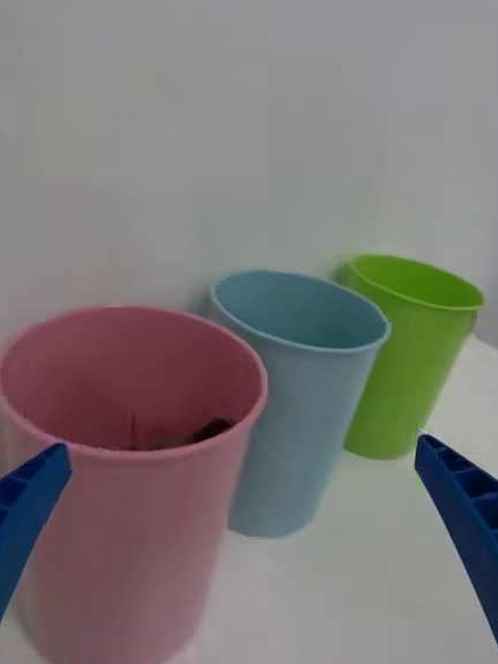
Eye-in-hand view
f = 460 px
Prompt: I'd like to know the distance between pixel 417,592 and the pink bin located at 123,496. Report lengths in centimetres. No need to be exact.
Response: 34 cm.

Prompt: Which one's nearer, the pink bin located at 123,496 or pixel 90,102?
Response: The pink bin located at 123,496.

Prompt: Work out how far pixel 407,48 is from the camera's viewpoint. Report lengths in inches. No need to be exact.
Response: 19 in.

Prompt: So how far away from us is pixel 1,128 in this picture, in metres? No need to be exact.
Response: 0.28 m.

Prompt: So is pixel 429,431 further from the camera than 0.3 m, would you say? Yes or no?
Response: Yes.

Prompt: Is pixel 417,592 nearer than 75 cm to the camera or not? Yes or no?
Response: Yes.

